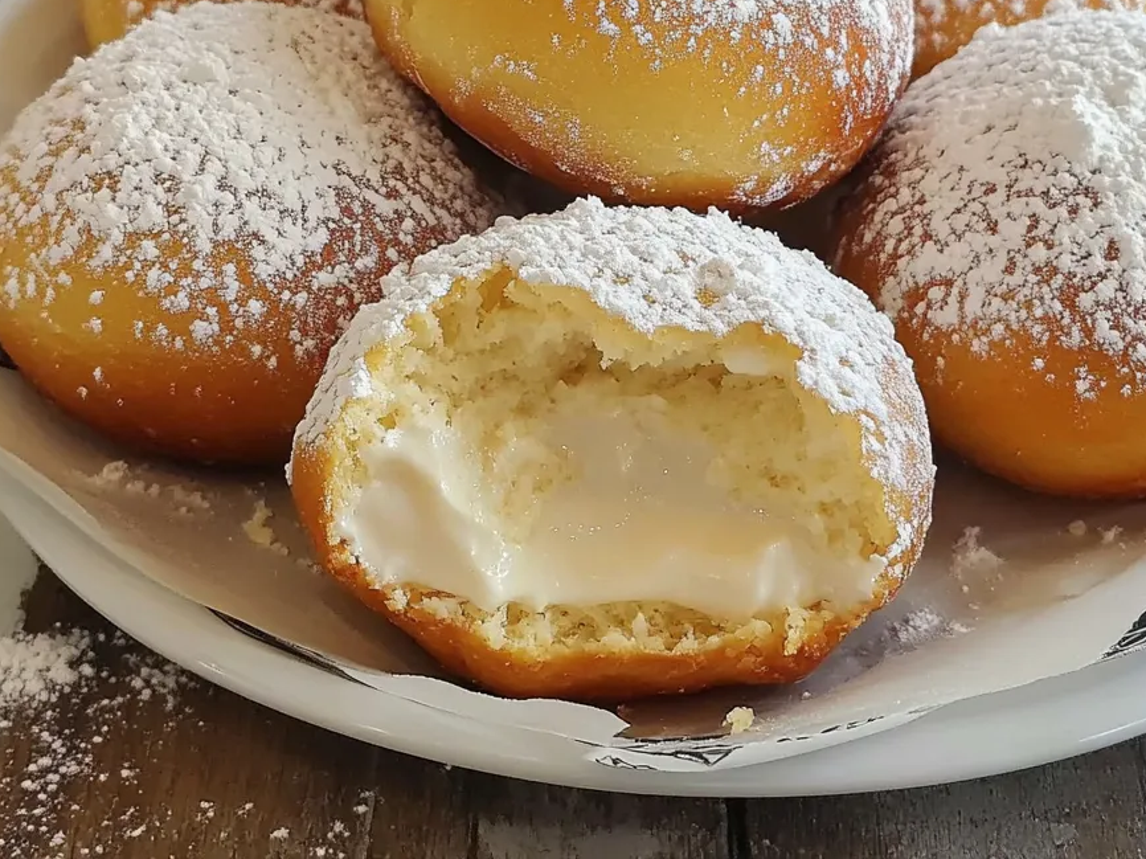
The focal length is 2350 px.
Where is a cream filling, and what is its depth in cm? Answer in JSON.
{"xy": [588, 523], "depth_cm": 29.3}
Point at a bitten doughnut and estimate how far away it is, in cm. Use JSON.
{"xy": [616, 455], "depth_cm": 29.7}
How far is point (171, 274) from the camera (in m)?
0.31
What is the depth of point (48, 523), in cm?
29.7
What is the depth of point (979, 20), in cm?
36.4
